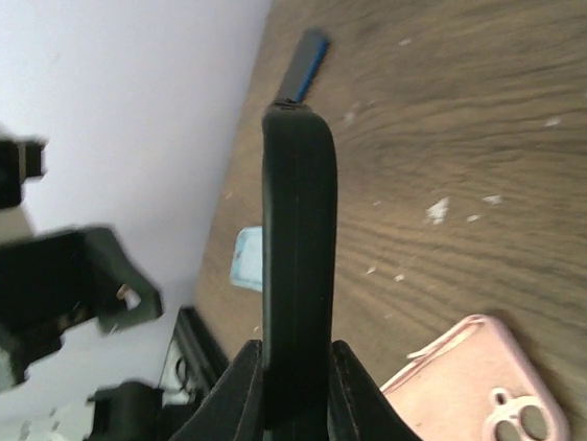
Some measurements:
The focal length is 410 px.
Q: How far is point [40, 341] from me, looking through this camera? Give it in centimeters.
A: That's 22.4 centimeters.
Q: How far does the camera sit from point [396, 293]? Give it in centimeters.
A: Maybe 30.8 centimeters.
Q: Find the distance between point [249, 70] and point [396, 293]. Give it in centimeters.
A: Around 60.0 centimeters.
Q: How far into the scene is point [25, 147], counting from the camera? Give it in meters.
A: 0.209 meters or so.
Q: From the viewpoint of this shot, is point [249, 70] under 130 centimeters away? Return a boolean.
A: true
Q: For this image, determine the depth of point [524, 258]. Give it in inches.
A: 9.0 inches.
